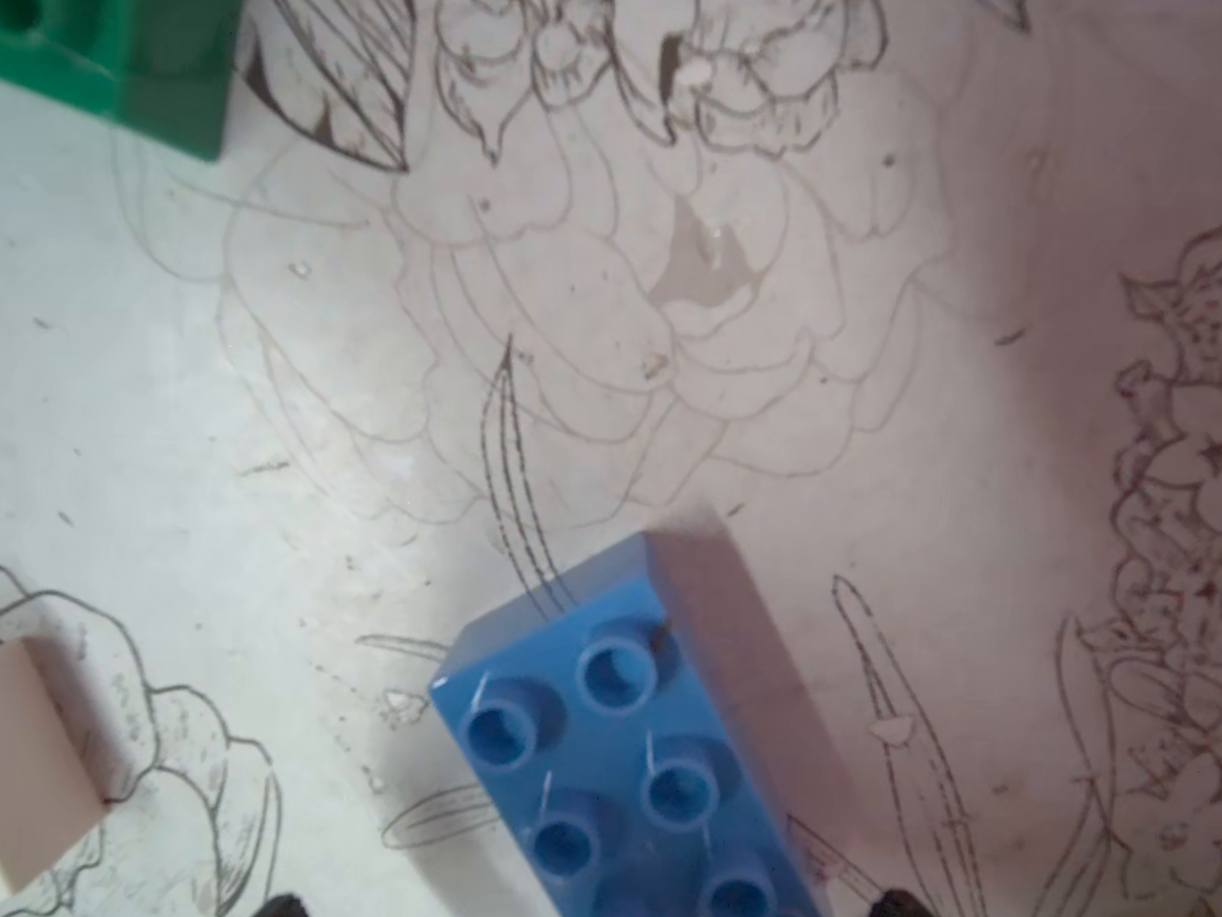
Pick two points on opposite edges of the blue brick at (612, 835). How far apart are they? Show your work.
True span ≈ 2.9 cm
Edges: (536, 871), (751, 771)
Span in the image = √((751 - 536)² + (871 - 771)²) = 237 px
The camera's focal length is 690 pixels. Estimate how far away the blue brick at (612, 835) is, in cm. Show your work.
Depth = focal length · true span / span in the image = 690 · 2.9 / 237 = 8.4 cm
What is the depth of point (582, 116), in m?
0.09
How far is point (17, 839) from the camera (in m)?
0.10
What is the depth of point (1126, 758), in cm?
10.1
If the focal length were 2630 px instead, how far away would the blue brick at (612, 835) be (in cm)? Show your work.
Depth = focal length · true span / span in the image = 2630 · 2.9 / 237 = 32.2 cm
